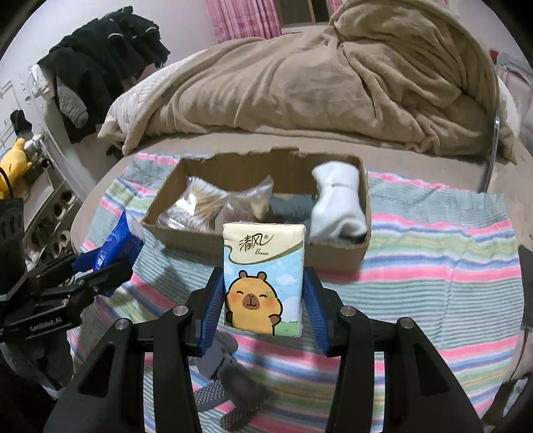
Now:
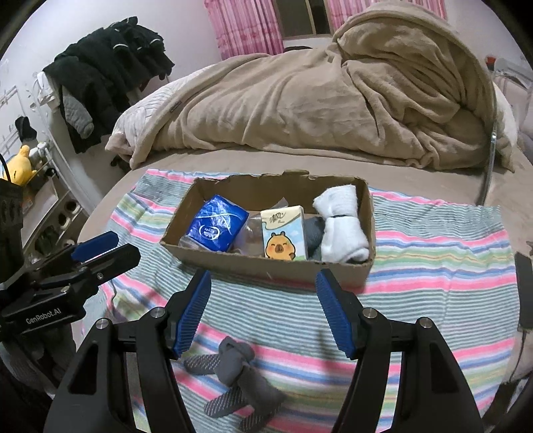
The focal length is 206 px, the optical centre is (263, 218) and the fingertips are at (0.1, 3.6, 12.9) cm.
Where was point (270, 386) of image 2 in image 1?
[252, 381]
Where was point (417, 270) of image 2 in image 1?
[416, 257]
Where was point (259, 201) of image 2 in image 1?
[244, 181]
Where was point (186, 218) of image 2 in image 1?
[170, 198]
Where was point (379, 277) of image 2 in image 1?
[375, 263]
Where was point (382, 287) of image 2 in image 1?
[378, 275]
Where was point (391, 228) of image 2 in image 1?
[389, 212]
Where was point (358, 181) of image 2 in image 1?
[353, 158]
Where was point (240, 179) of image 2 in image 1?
[226, 158]
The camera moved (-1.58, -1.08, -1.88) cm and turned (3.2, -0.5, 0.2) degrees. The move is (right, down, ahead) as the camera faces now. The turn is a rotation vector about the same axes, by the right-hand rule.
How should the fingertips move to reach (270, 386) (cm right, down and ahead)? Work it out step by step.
Match in image 1: (252, 381)
Lens distortion: too large to triangulate
Estimated depth ≈ 15.3 cm
Right of the camera ≈ 0.6 cm
Down from the camera ≈ 16.7 cm
Offset = (right, down, depth) − fingertips = (0.6, 16.7, 15.3) − (0.1, 3.6, 12.9) = (0.5, 13.1, 2.4) cm
Between the fingers? no
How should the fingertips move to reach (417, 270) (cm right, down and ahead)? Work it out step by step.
Match in image 1: (416, 257)
Lens distortion: too large to triangulate
Estimated depth ≈ 18.9 cm
Right of the camera ≈ 18.3 cm
Down from the camera ≈ 6.2 cm
Offset = (right, down, depth) − fingertips = (18.3, 6.2, 18.9) − (0.1, 3.6, 12.9) = (18.2, 2.6, 6.0) cm
Between the fingers? no
